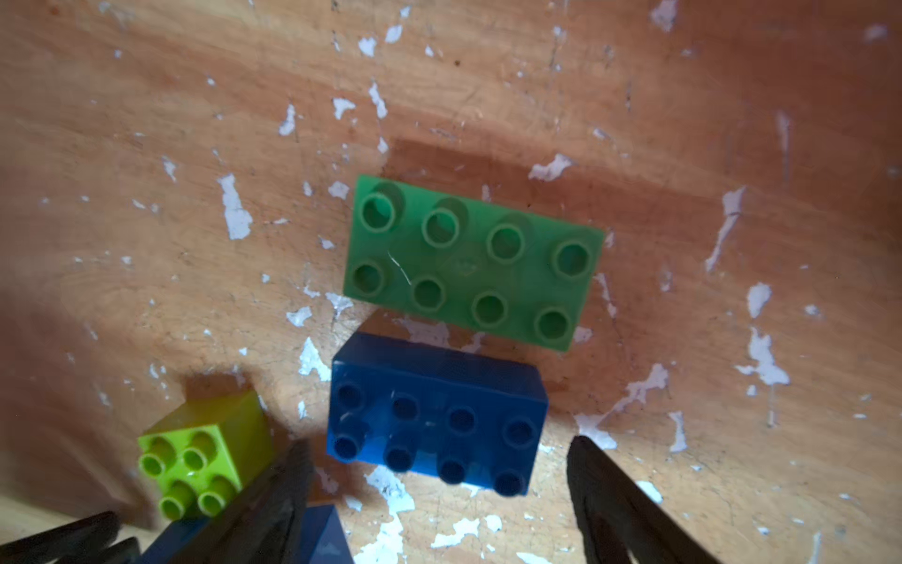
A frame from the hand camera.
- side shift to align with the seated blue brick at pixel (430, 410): 0.4 cm to the left
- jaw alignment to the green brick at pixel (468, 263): 0.6 cm to the right / 5.4 cm up
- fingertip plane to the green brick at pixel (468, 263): 1.1 cm
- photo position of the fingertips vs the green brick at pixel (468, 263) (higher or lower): lower
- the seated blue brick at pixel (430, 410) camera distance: 9.1 cm
